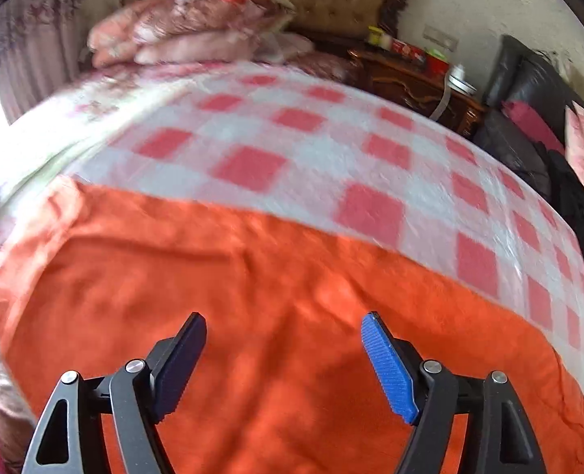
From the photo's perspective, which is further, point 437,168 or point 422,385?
point 437,168

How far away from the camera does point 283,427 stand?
0.099m

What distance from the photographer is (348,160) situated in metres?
0.250

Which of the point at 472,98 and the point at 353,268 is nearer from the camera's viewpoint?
the point at 353,268

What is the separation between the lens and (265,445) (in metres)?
0.093

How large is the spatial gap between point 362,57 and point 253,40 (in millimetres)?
444

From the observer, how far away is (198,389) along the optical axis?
107 mm

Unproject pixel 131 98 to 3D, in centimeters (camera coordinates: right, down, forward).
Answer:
(-53.2, -48.3, 62.1)

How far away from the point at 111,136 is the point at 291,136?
0.256 m

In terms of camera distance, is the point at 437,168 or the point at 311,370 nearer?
the point at 311,370

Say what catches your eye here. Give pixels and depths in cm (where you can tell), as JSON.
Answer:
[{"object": "orange pants", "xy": [242, 308], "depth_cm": 13.4}, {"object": "wooden nightstand", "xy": [417, 85], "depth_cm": 74.4}, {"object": "black leather chair", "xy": [541, 85]}, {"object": "pink-and-white checked plastic sheet", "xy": [323, 146], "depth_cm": 26.1}]

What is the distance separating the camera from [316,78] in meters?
0.402

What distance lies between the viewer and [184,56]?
0.809 m

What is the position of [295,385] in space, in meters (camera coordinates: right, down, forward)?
(0.002, 0.076, 0.112)

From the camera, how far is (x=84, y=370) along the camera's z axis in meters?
0.105

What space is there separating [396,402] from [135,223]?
0.209 metres

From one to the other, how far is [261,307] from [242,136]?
202 mm

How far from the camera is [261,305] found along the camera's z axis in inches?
5.33
